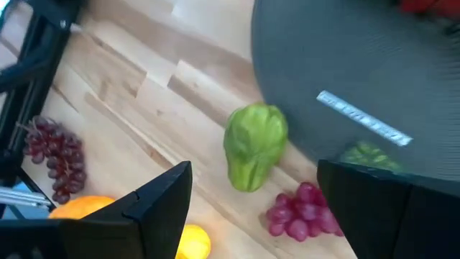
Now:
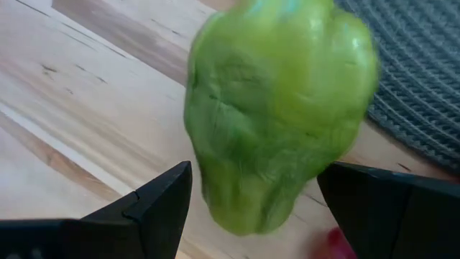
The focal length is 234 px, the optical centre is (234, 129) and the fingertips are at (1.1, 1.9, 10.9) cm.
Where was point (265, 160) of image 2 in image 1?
[249, 159]
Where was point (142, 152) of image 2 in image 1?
[197, 154]
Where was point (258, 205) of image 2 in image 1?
[248, 176]
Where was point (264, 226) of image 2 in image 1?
[251, 188]
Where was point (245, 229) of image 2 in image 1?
[243, 189]
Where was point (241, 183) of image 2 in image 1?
[242, 167]
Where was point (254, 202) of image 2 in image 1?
[246, 175]
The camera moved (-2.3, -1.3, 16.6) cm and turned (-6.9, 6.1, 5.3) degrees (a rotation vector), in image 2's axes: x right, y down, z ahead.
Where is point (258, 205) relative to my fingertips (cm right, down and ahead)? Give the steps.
Match in image 1: (248, 176)
Lens distortion: small
With the camera's turn undone = (248, 176) rotated by (6.9, -6.1, -5.3) degrees = (226, 147)
Disparity in y = 147 - 205 = -58 px
Pixels from centre = 147 - 129 = 18 px
Depth = (focal length * move down - pixels from centre * move ahead) / disparity = (234 * (-1.3) - 18 * 16.6) / (-58) = (-304.2 - 298.8) / (-58) = -603 / (-58) = 10.4 cm
Right of the camera = (x - centre x) * depth / focal length = (258 - 234) * 10.4 / 234 = 1.1 cm
Down from the camera = (y - centre y) * depth / focal length = (205 - 129) * 10.4 / 234 = 3.4 cm
From the fingertips = (right, down, depth) - fingertips = (1.1, 3.4, 10.4) - (1.1, 1.9, 10.9) = (0.0, 1.5, -0.5) cm
Between the fingers? maybe
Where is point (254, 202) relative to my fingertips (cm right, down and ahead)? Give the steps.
Match in image 1: (246, 175)
Lens distortion: small
With the camera's turn undone = (246, 175) rotated by (6.9, -6.1, -5.3) degrees = (224, 146)
Disparity in y = 146 - 202 = -56 px
Pixels from centre = 146 - 129 = 17 px
Depth = (focal length * move down - pixels from centre * move ahead) / disparity = (234 * (-1.3) - 17 * 16.6) / (-56) = (-304.2 - 282.2) / (-56) = -586.4 / (-56) = 10.5 cm
Right of the camera = (x - centre x) * depth / focal length = (254 - 234) * 10.5 / 234 = 0.9 cm
Down from the camera = (y - centre y) * depth / focal length = (202 - 129) * 10.5 / 234 = 3.3 cm
From the fingertips = (right, down, depth) - fingertips = (0.9, 3.3, 10.5) - (1.1, 1.9, 10.9) = (-0.2, 1.4, -0.4) cm
Between the fingers? maybe
